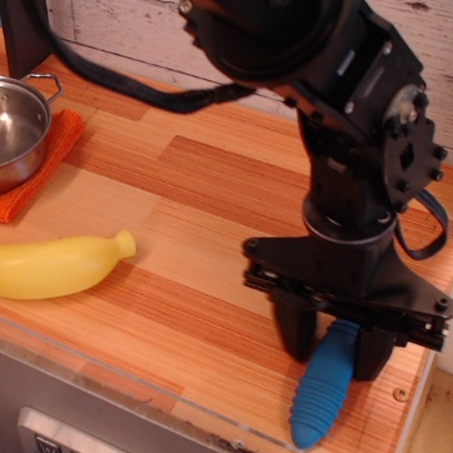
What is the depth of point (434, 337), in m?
0.355
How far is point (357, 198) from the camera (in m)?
0.306
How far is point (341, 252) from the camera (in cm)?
33.7
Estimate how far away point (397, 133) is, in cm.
27.2
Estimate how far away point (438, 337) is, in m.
0.354
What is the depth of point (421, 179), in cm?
31.1
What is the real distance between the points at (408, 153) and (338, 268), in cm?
6.5
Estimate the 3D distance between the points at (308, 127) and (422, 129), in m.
0.045
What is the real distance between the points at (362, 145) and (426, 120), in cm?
3.0
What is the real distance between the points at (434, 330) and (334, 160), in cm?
10.9
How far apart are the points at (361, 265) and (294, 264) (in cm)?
4.1
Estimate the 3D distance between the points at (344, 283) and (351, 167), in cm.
7.2
